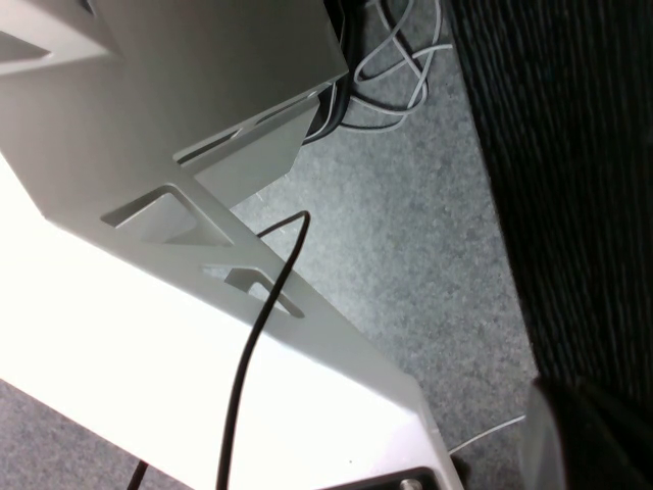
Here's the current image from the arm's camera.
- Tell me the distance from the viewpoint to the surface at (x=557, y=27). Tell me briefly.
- I'd estimate 19.7 cm.
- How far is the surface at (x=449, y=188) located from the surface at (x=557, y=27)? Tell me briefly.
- About 75.9 cm apart.
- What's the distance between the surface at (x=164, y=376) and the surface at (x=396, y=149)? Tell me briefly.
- Just about 70.1 cm.
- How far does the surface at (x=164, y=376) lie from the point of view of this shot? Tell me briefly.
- Roughly 29.2 cm.
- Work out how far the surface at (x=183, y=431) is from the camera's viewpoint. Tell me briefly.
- Roughly 30.0 cm from the viewpoint.
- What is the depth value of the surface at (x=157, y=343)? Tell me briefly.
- Somewhere near 28.7 cm.
